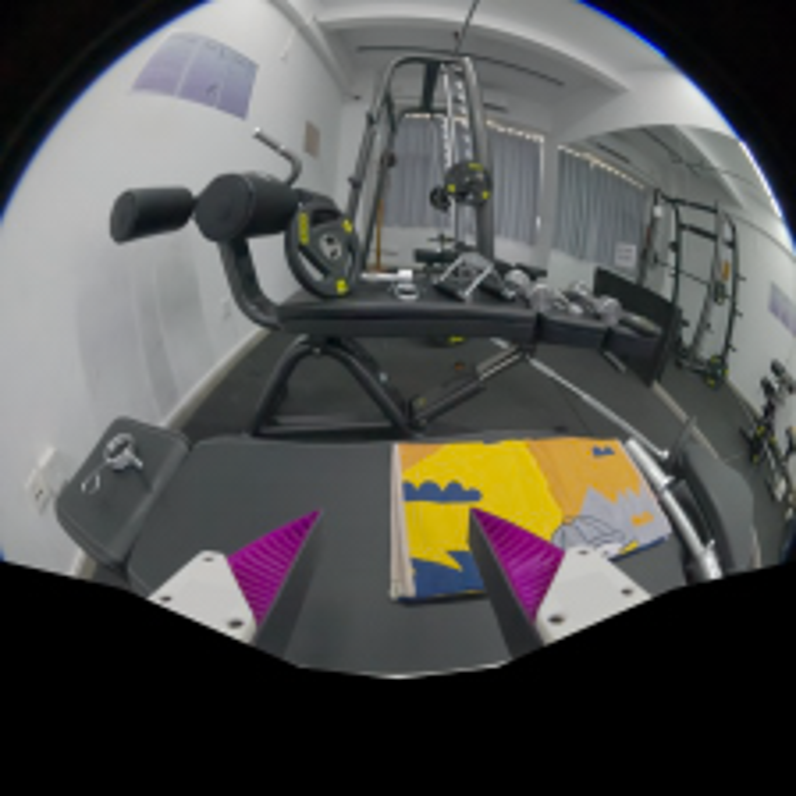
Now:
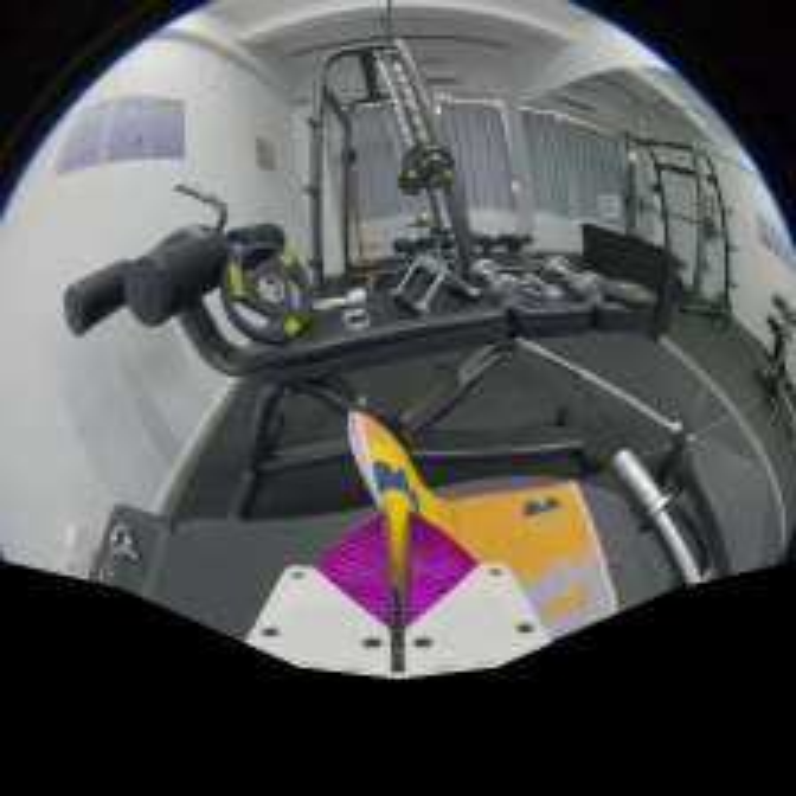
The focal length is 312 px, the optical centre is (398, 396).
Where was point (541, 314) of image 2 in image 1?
[565, 323]
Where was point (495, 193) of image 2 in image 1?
[517, 225]
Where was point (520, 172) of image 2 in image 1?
[546, 209]
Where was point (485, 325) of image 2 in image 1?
[516, 321]
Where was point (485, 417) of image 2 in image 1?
[485, 422]
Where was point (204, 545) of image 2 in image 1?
[233, 459]
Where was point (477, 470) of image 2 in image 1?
hidden
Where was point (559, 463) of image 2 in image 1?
hidden
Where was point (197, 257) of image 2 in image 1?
[277, 194]
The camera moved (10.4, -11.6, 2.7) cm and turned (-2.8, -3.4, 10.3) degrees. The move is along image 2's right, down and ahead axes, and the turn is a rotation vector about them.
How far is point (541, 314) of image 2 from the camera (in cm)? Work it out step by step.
In image 1: (565, 323)
Lens distortion: too large to triangulate
Estimated depth: about 65.5 cm
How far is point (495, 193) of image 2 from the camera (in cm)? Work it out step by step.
In image 1: (517, 225)
Lens distortion: too large to triangulate
Estimated depth: about 365.6 cm
